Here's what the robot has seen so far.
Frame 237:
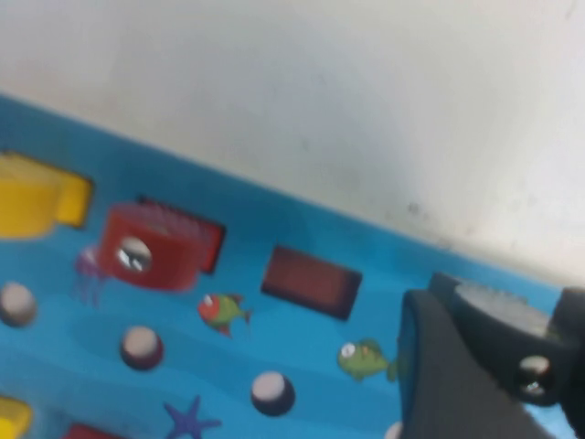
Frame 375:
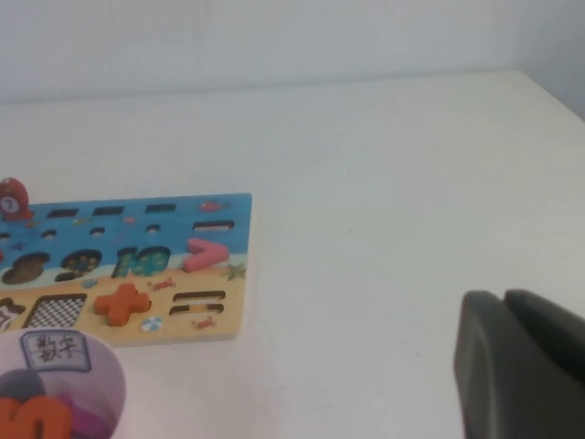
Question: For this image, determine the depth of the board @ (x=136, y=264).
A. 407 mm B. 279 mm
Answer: A

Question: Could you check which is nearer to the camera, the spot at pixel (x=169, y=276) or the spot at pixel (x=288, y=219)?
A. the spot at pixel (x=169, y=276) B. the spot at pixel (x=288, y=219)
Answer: A

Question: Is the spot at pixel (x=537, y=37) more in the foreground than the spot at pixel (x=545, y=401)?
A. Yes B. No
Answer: B

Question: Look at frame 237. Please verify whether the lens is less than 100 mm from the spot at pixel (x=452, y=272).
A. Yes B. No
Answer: B

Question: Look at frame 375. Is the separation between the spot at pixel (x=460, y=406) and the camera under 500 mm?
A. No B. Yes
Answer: B

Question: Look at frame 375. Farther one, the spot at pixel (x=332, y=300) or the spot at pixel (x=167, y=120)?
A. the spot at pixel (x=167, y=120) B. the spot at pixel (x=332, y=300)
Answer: A

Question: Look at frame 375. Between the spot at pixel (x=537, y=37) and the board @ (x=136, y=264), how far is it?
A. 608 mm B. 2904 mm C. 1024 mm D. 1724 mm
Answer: A

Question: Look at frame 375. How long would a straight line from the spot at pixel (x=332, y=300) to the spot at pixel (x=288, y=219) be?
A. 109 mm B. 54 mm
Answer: A

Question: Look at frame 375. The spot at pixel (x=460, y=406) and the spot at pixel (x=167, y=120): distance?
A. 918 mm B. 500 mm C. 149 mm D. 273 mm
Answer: B

